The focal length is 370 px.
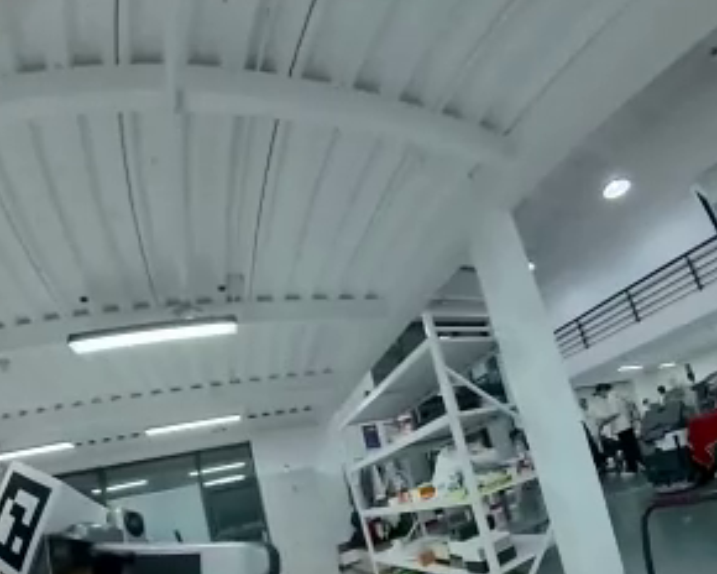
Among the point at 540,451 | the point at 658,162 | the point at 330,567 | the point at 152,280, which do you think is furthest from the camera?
the point at 658,162

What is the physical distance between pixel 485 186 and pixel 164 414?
4838 millimetres

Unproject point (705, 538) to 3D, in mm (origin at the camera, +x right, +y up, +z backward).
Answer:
(2052, -1423, -1242)

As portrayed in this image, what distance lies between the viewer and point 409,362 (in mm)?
2124

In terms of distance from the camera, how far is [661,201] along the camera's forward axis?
235.07 inches

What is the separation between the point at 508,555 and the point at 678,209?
25.268ft

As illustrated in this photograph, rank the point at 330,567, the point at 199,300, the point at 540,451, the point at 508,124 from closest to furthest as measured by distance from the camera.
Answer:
the point at 540,451
the point at 508,124
the point at 199,300
the point at 330,567

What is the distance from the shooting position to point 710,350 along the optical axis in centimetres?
555.4

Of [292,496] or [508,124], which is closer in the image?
[508,124]

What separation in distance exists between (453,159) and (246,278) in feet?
5.60

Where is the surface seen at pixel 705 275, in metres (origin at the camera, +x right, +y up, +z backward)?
(6.219, 0.707, -5.172)

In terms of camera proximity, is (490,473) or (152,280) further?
(152,280)

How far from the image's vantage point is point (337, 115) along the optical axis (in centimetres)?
173.7

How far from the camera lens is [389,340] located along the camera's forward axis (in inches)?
154.51

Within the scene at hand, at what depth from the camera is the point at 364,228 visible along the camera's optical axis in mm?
2765

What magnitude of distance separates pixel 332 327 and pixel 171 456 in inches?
155.44

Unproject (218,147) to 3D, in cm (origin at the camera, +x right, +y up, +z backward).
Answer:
(-70.8, 70.8, -200.7)

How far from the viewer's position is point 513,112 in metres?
1.99

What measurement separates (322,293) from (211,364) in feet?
5.56

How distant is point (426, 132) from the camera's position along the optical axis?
1.87 metres

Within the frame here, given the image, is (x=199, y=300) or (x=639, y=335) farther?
(x=639, y=335)

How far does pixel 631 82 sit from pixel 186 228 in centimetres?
251.6

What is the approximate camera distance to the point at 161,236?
2451mm
